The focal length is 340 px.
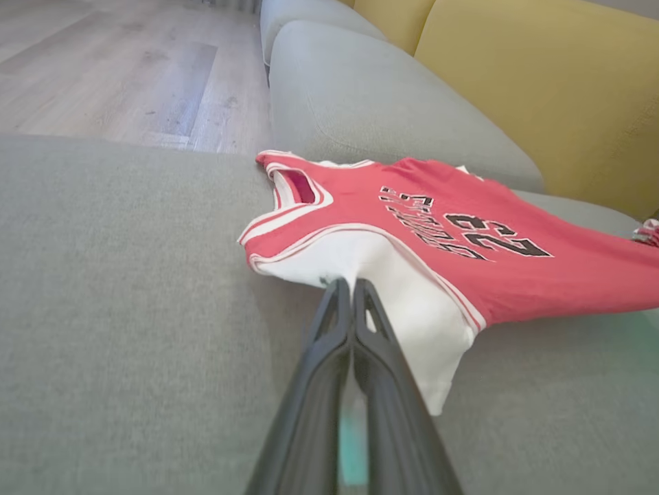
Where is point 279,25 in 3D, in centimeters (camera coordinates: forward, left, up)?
(153.9, 22.3, 99.5)

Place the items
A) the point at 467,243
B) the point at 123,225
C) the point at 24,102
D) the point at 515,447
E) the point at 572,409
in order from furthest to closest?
the point at 24,102 > the point at 467,243 > the point at 123,225 > the point at 572,409 > the point at 515,447

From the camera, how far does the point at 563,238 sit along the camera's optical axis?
344 mm

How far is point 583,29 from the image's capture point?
0.745 m

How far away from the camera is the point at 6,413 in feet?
0.522

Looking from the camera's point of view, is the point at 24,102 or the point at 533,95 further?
the point at 24,102

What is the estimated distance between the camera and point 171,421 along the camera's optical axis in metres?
0.171

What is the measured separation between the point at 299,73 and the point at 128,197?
714mm

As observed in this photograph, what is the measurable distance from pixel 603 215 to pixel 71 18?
2.549m

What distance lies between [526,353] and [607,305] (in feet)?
0.243

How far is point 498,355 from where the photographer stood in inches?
9.71

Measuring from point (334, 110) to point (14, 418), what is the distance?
64.3cm

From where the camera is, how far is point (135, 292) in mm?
223

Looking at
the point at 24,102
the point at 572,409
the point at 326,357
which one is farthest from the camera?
the point at 24,102

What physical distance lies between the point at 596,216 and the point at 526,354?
439 millimetres

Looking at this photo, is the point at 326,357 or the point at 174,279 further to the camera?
the point at 174,279

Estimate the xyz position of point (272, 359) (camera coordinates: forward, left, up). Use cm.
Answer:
(20.7, 3.5, -7.0)

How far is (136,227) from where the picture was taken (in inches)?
10.57

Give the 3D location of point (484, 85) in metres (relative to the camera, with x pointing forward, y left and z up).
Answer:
(1.033, -0.484, 0.507)

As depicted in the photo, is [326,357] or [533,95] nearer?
[326,357]

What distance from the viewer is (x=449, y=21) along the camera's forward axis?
126.3 centimetres

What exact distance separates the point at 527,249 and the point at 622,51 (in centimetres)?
66.7

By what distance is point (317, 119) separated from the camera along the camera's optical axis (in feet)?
2.142
